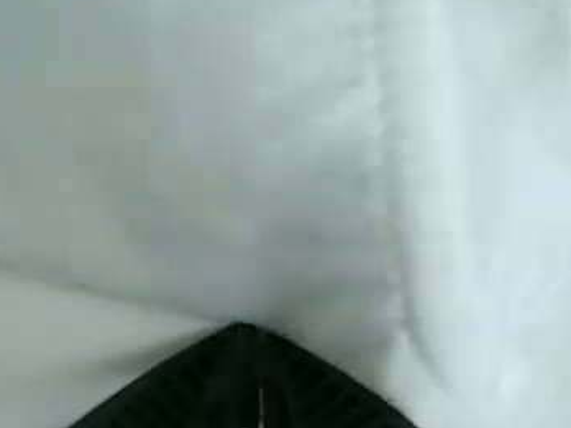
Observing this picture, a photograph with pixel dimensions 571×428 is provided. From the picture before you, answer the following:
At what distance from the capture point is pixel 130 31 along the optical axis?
0.381 feet

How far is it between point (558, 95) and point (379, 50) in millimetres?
29

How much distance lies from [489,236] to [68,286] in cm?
7.0

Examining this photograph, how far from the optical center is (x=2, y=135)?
0.118m

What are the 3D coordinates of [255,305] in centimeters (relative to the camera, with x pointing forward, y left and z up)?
(12.3, 0.5, -1.5)

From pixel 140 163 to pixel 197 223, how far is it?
0.013 m

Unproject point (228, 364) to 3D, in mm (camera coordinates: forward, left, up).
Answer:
(116, 9, -24)

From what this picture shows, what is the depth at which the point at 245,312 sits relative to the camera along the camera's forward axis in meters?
0.123

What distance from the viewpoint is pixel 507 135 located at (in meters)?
0.118

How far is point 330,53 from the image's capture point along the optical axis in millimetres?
117

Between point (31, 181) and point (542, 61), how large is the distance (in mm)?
83

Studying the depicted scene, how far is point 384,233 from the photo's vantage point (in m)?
0.121

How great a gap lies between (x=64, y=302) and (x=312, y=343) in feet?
0.136

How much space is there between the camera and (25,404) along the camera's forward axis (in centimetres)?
12.5

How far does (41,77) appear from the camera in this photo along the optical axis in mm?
117

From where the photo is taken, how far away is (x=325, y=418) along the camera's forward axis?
0.104m

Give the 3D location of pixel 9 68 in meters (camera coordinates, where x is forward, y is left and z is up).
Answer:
(0.117, 0.043, 0.023)

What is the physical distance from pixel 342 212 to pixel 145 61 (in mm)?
39
